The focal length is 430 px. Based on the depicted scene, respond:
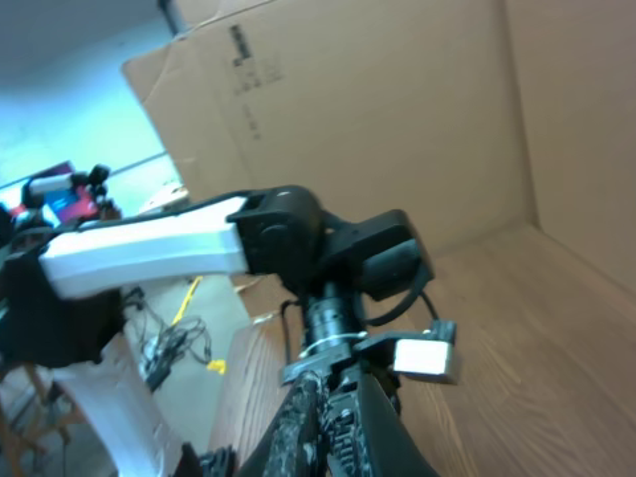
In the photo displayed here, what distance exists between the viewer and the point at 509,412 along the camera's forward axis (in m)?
0.604

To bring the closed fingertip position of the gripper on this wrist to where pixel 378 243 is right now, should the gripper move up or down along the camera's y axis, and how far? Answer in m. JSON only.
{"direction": "up", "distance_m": 0.030}

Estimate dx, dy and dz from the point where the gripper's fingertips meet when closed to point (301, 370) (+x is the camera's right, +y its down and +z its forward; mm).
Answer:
(-18, 65, 231)

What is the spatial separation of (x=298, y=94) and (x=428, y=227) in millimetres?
457

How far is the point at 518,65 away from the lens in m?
0.814

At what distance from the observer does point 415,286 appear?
360mm

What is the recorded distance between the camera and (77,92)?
383.3 centimetres

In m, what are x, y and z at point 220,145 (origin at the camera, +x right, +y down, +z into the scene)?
(-0.215, -0.208, 0.974)

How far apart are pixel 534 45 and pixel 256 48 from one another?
1.795 feet

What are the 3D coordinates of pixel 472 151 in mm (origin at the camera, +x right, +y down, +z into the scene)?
(379, -213, 1027)

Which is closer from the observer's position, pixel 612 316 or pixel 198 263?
pixel 198 263

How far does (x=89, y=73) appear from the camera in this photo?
379.4 centimetres

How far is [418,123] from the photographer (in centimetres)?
99.5

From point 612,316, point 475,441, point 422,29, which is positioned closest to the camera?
point 475,441

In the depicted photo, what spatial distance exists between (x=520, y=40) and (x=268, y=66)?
507 millimetres

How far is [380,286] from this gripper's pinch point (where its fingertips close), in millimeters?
277

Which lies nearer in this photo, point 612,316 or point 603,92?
point 603,92

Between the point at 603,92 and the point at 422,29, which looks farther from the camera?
the point at 422,29

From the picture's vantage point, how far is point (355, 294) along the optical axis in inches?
15.00

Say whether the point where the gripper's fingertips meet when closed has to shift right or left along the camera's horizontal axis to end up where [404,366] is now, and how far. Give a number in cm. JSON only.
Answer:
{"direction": "right", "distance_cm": 5.7}

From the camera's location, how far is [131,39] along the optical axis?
372.0cm

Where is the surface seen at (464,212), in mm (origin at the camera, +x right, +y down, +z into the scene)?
(377, -66, 1080)

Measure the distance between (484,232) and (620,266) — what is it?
0.417 meters

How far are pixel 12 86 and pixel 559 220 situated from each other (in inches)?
174.24

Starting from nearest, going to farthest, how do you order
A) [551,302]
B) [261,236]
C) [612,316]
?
1. [261,236]
2. [612,316]
3. [551,302]

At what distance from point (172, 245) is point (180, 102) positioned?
0.656m

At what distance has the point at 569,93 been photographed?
2.237ft
